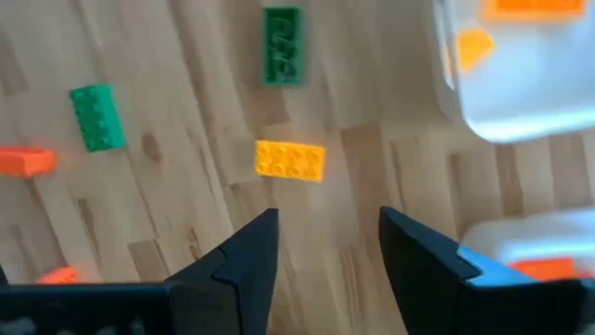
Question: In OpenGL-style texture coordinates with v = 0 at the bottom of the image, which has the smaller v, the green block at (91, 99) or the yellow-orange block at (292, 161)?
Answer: the yellow-orange block

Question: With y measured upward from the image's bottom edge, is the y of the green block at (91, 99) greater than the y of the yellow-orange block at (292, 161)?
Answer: yes

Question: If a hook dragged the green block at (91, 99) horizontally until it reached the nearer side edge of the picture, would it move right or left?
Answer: left

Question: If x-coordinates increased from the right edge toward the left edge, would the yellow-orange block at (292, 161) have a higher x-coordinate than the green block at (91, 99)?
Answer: no

